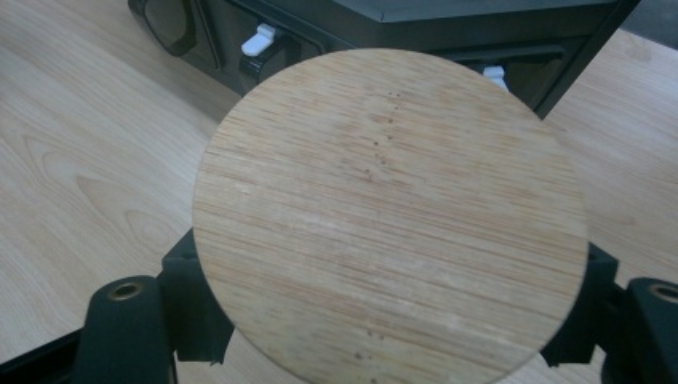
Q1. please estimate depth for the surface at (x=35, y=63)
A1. approximately 318mm

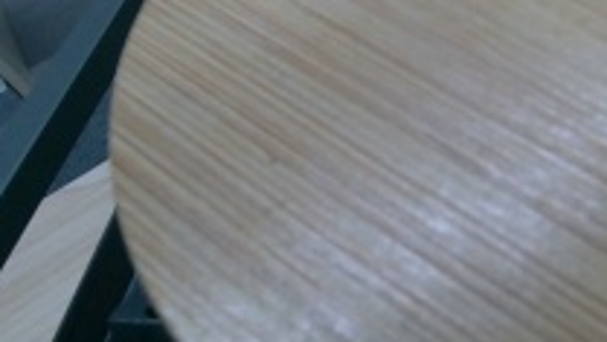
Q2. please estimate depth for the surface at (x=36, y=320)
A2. approximately 336mm

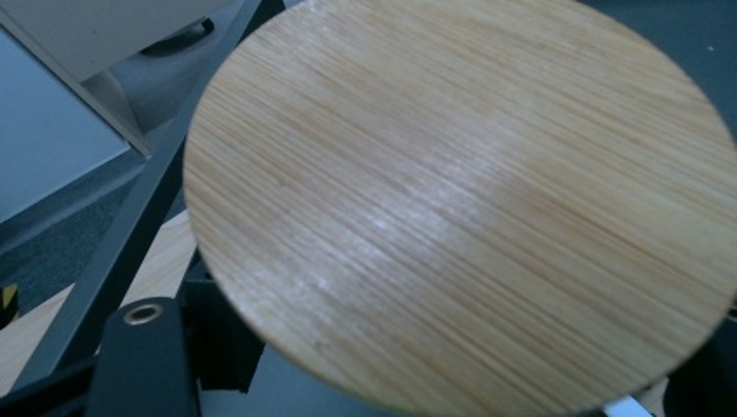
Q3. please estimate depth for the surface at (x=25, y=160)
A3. approximately 1135mm

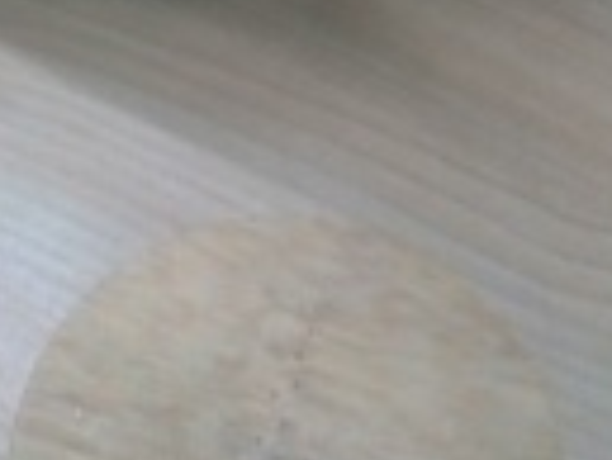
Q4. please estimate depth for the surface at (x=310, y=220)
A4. approximately 135mm

